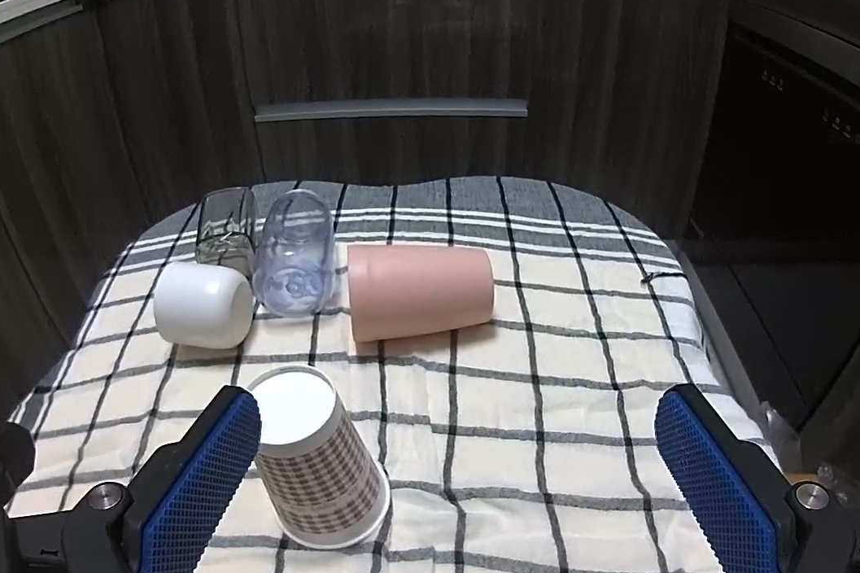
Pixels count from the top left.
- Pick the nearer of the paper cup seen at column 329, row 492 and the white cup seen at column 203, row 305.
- Going with the paper cup.
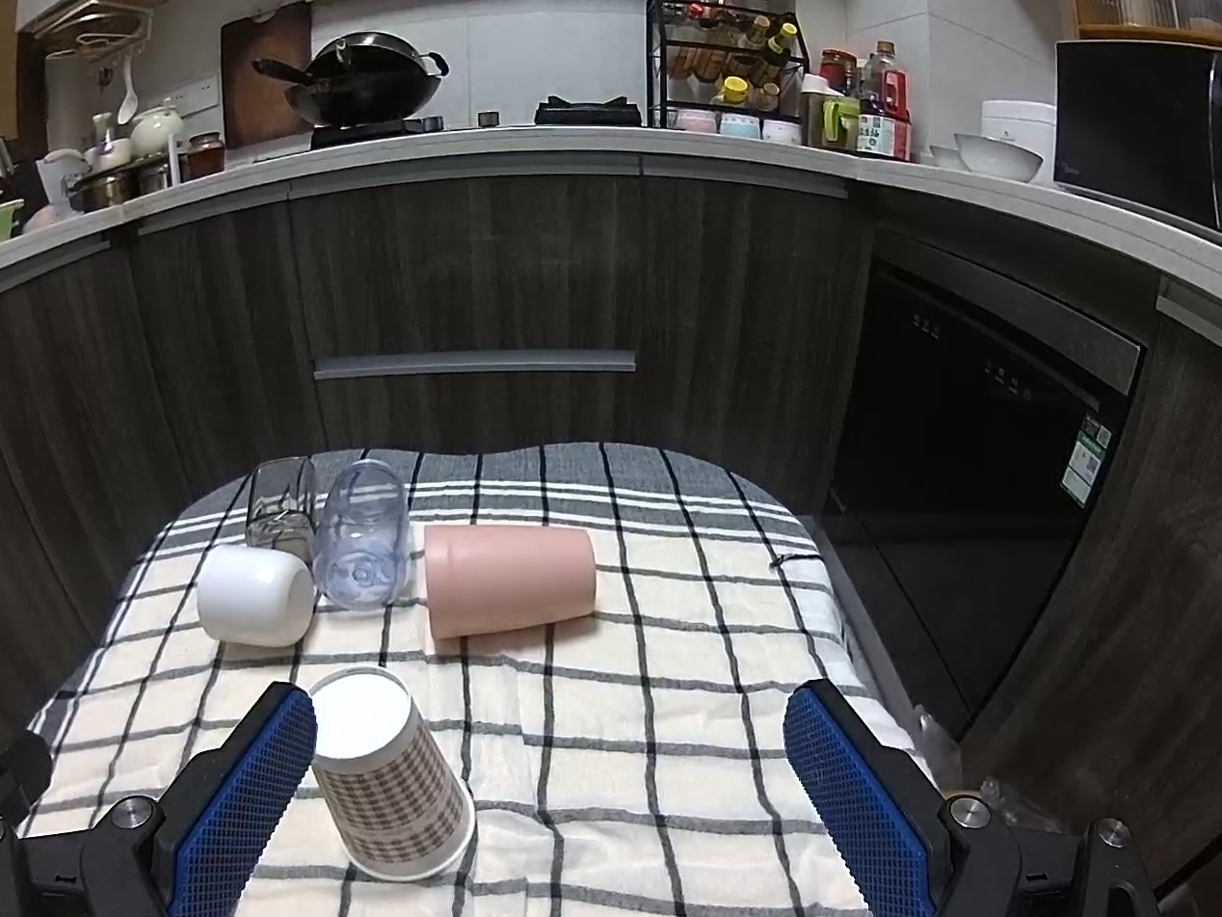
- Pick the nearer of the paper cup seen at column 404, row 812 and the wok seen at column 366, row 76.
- Going with the paper cup.
